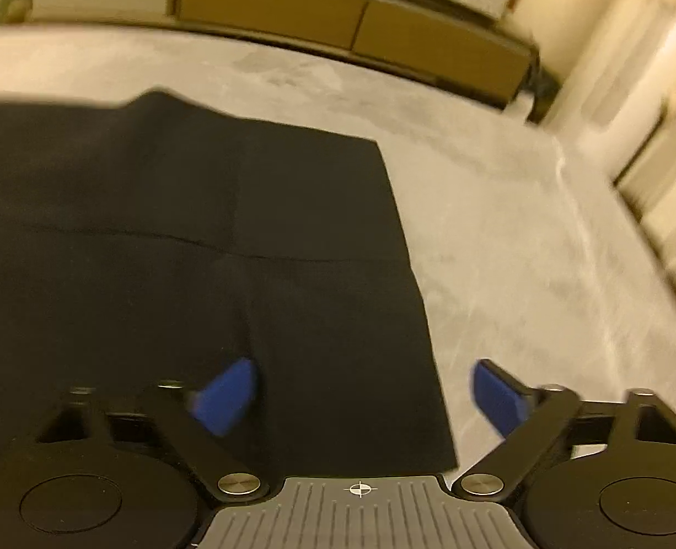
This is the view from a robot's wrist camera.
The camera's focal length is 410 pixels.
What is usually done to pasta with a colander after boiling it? It is drained
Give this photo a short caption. Gripper above a dark cloth on a pale surface
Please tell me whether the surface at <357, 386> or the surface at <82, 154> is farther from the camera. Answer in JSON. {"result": "surface at <82, 154>"}
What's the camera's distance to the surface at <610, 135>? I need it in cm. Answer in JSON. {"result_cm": 127.3}
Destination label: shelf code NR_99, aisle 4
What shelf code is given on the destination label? The shelf code is NR_99.
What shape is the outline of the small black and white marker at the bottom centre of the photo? Round
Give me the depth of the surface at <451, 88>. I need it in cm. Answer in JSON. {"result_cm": 123.3}
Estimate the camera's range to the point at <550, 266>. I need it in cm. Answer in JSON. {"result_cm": 26.7}
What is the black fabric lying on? A pale, marbled surface
